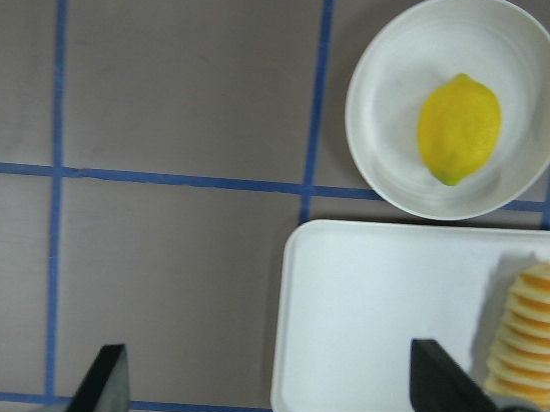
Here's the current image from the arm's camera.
Determine if the lemon is positioned left of the end effector.
no

In the wrist cam, what up/down offset separates the end effector's pointing axis from the lemon?
3.5 inches up

